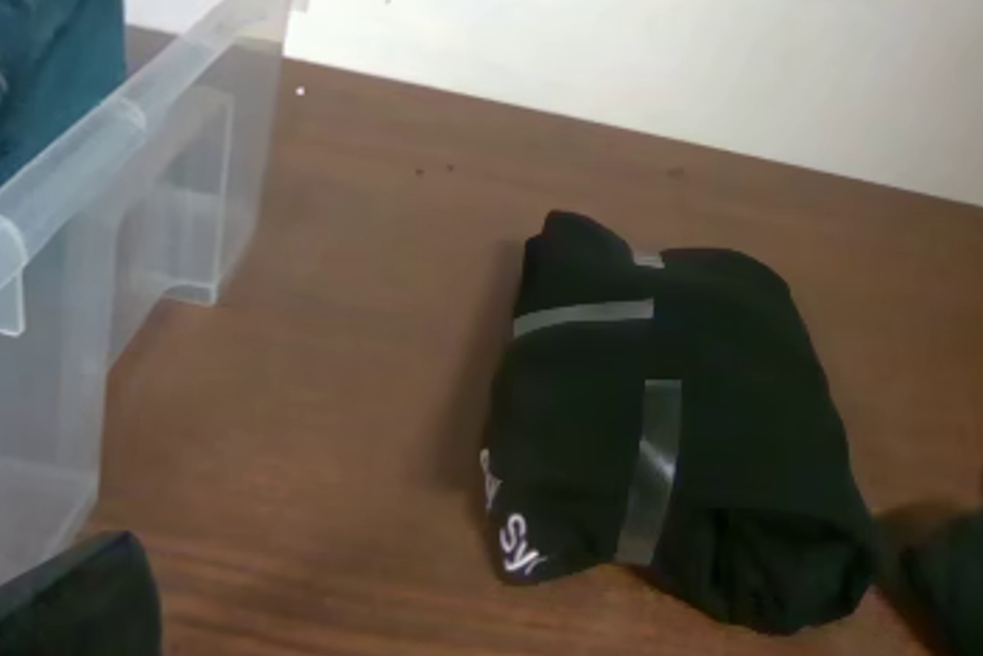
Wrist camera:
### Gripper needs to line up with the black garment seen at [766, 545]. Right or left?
right

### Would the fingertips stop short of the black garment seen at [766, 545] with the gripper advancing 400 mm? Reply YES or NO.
NO

